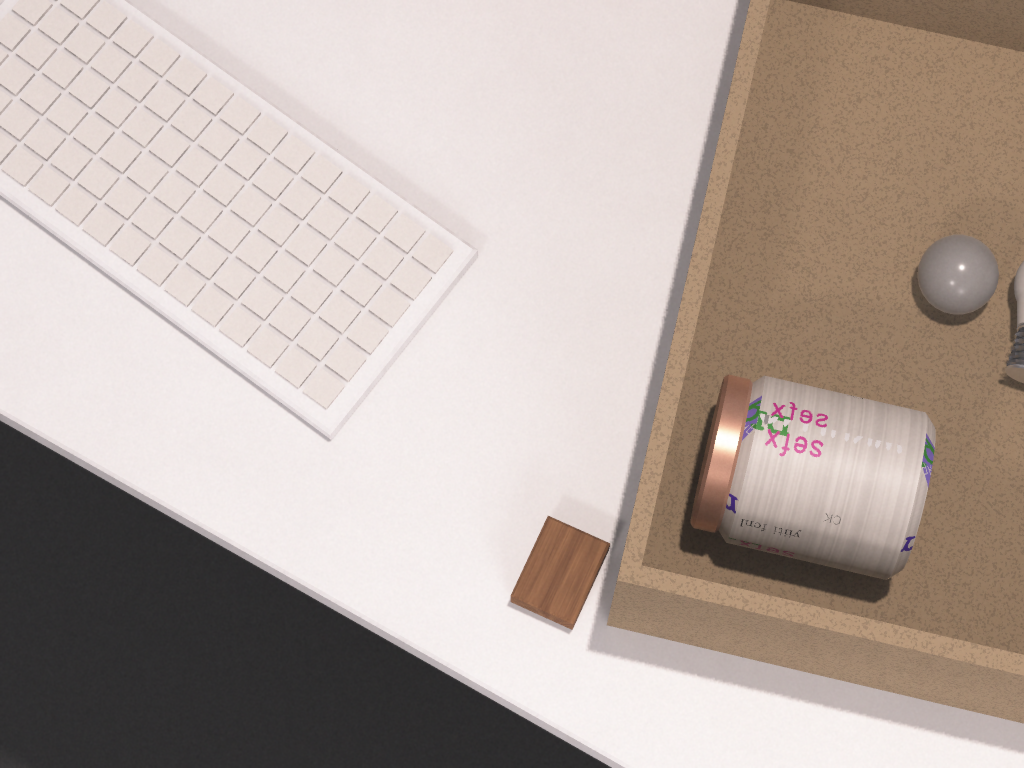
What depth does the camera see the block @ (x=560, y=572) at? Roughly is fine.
approximately 1.3m
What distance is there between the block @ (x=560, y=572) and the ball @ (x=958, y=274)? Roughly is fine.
approximately 0.3m
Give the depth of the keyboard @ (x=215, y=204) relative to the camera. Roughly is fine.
approximately 1.3m
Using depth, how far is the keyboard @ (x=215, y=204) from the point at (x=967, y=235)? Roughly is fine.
approximately 0.4m
